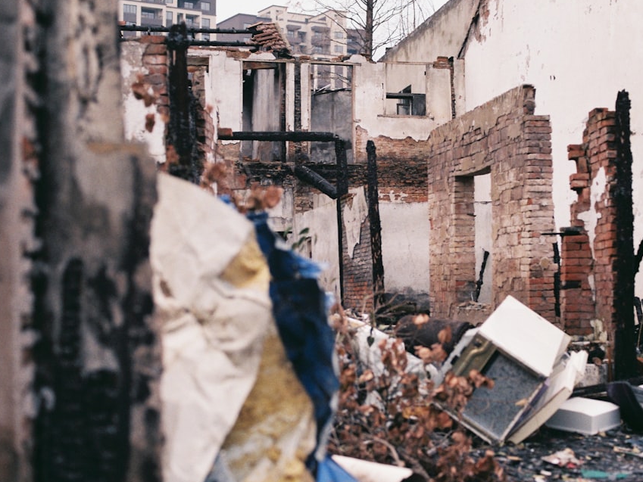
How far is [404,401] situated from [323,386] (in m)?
2.15

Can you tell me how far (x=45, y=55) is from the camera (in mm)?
1785

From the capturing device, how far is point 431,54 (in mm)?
20772

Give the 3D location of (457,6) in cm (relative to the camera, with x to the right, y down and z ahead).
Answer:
(336, -579, 1864)

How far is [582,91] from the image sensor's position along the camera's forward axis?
13045 mm

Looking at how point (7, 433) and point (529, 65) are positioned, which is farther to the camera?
point (529, 65)

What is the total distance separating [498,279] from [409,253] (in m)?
9.10

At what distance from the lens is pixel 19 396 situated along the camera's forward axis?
5.53 feet

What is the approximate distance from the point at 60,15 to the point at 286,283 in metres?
0.99

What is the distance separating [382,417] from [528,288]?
15.9 feet

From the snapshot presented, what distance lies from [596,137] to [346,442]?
4.82 m

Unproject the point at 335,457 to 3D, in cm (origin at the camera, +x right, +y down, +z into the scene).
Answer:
(6, 92, 323)

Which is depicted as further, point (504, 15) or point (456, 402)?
point (504, 15)

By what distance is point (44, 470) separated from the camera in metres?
1.75

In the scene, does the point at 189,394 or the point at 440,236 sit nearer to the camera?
the point at 189,394

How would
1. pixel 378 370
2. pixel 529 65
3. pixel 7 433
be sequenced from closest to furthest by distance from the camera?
pixel 7 433
pixel 378 370
pixel 529 65

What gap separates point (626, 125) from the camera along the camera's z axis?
683 cm

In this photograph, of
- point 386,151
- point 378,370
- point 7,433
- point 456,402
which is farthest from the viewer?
point 386,151

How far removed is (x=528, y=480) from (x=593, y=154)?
13.2 feet

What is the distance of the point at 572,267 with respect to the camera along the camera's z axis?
761cm

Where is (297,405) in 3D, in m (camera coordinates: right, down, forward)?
(-0.07, 0.50, 2.29)

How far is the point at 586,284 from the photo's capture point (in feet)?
24.8

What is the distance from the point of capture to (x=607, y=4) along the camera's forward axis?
1232 centimetres
